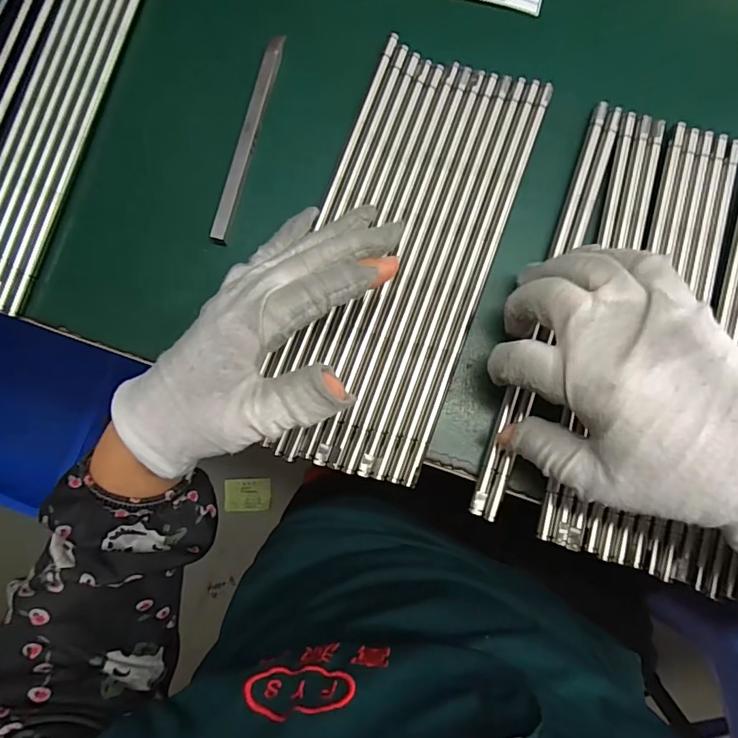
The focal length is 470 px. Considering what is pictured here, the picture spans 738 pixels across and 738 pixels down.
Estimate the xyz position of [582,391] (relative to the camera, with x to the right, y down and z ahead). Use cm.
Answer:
(8.8, 0.9, 19.4)

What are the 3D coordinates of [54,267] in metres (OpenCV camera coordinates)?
(-0.184, -0.060, 0.276)

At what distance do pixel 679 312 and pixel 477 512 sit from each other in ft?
0.431

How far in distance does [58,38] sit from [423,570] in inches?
16.59

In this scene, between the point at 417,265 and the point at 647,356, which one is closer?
the point at 647,356

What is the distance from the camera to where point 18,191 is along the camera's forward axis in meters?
0.274

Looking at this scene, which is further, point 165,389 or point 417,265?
point 417,265

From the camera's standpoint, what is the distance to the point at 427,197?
0.890 feet

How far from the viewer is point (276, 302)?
207 millimetres

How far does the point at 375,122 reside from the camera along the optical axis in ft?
0.906

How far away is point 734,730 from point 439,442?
2.001 ft

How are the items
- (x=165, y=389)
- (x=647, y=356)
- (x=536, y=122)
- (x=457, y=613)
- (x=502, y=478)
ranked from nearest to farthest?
(x=647, y=356) → (x=165, y=389) → (x=502, y=478) → (x=536, y=122) → (x=457, y=613)

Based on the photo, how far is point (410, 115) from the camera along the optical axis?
27.7 centimetres

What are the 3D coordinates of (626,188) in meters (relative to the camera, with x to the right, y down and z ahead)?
(0.146, -0.103, 0.269)

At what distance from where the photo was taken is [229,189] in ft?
0.891

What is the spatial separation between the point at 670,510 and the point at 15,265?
1.159ft

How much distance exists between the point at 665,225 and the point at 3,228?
378 mm

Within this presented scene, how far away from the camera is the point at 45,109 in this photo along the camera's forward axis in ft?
0.926

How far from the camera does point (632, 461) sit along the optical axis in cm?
18.9

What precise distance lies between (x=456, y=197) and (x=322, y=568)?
11.30 inches

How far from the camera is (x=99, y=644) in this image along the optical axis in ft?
0.777

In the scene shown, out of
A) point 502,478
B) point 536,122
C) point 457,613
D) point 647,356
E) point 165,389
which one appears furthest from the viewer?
point 457,613

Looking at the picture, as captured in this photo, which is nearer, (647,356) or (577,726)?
(647,356)
